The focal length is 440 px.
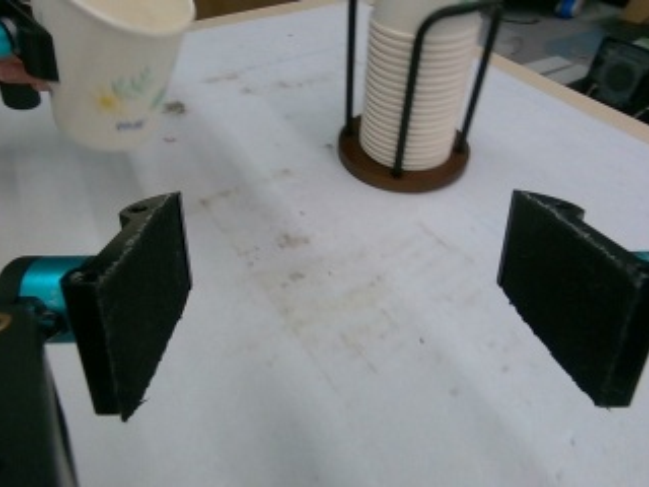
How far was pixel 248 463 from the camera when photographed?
19.7 cm

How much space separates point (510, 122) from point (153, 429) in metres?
0.384

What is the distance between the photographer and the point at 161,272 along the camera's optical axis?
0.309 ft

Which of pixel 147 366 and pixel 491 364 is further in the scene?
pixel 491 364

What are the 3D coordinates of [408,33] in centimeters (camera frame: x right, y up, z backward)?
(5.1, 12.8, -26.9)

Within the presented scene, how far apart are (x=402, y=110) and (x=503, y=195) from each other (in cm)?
10.7

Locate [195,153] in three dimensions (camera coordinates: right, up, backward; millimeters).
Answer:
(-107, 75, -364)

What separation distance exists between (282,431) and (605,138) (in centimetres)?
37.6

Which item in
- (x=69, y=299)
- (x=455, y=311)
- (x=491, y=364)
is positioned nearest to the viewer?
(x=69, y=299)

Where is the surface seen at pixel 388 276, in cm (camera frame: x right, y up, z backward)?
(4.0, -2.1, -27.6)

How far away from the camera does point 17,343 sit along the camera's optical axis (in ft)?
0.198

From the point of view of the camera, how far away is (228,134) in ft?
1.258

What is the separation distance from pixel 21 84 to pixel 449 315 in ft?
1.011

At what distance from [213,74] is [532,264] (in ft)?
1.449

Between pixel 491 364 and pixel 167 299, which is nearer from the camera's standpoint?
pixel 167 299

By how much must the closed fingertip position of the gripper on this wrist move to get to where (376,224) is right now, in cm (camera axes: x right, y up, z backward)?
(3.1, 2.0, -19.8)

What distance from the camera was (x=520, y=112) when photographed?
1.398 feet

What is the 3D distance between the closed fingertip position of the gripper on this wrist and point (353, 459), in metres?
0.127

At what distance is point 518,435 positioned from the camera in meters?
0.211

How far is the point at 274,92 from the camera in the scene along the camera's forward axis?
44.1 centimetres

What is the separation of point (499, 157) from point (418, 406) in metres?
0.239

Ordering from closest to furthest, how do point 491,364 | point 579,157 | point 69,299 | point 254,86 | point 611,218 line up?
1. point 69,299
2. point 491,364
3. point 611,218
4. point 579,157
5. point 254,86

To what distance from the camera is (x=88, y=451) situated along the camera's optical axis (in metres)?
0.198

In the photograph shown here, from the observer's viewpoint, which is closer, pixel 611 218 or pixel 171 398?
pixel 171 398

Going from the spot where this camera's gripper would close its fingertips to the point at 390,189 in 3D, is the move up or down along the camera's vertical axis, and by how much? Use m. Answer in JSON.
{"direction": "up", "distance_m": 0.047}

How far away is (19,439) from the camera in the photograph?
0.046m

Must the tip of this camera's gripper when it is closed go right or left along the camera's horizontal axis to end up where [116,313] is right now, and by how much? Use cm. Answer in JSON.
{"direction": "left", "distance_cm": 4.1}
